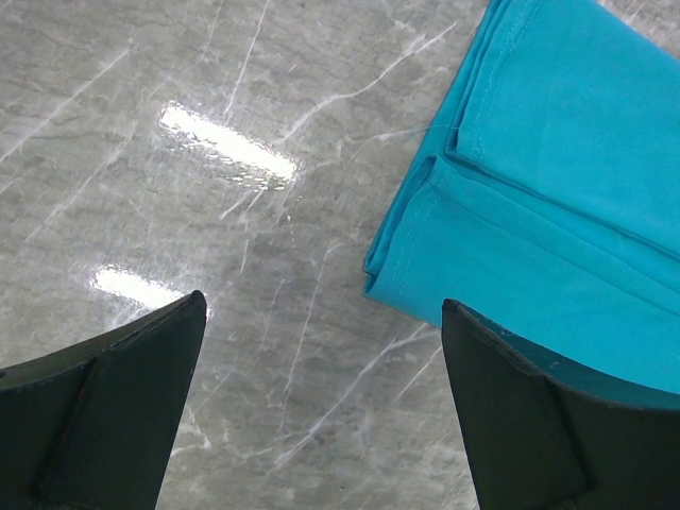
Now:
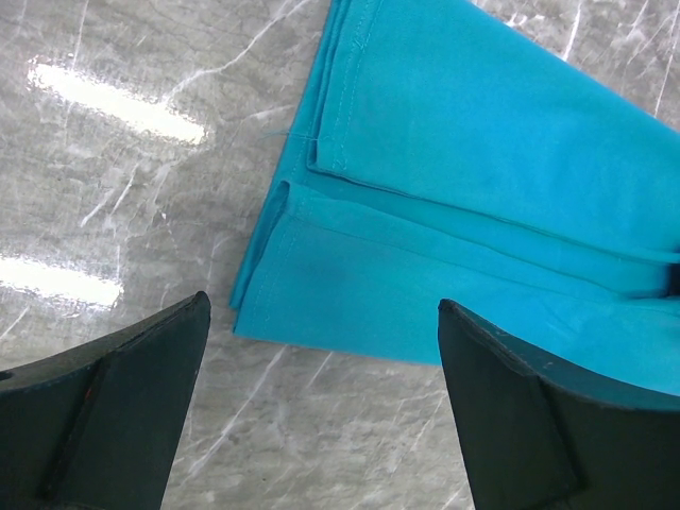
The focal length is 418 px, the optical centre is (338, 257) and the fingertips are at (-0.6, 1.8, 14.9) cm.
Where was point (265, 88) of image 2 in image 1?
[389, 113]
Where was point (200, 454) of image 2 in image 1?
[287, 448]
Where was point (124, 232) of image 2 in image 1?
[254, 228]
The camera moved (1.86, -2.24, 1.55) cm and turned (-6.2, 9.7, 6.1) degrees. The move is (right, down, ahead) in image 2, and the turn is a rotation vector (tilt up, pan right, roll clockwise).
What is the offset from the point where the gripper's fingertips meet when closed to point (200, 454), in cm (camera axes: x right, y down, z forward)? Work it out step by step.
Same point in image 1: (287, 448)
Lens distortion: small
Without the rotation = (287, 448) rotated by (6.2, -9.7, -6.1) degrees = (235, 409)
Shift in y = 409 - 454 = -45 px
Pixels from centre = 409 - 257 = 152 px
Depth = (focal length × move down - pixels from centre × move ahead) / shift = (418 × (-2.24) - 152 × 1.55) / (-45) = (-936.32 - 235.6) / (-45) = -1171.92 / (-45) = 26.0 cm
Right of the camera ≈ -8.7 cm
Down from the camera ≈ 12.4 cm
From the fingertips = (right, down, depth) - fingertips = (-8.7, 12.4, 26.0) - (-0.6, 1.8, 14.9) = (-8.1, 10.6, 11.1) cm
Between the fingers? no
